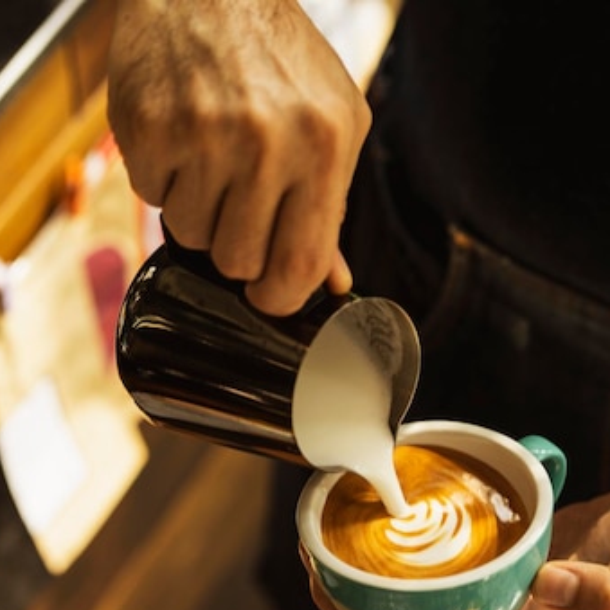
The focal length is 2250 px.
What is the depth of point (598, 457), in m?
1.126
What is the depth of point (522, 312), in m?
1.098
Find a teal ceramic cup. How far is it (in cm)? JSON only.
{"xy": [452, 594], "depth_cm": 89.7}
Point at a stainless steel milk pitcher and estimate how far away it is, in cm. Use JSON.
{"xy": [240, 353], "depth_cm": 86.0}
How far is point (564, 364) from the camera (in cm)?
110.3
